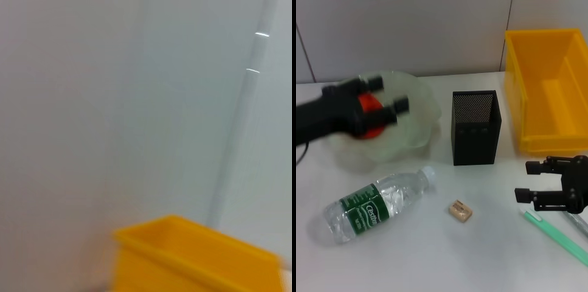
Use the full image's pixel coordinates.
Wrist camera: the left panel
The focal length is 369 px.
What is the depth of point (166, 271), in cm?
45.0
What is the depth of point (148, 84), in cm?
51.5
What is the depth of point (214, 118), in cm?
69.9
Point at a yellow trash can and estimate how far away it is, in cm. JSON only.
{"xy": [195, 256], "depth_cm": 56.9}
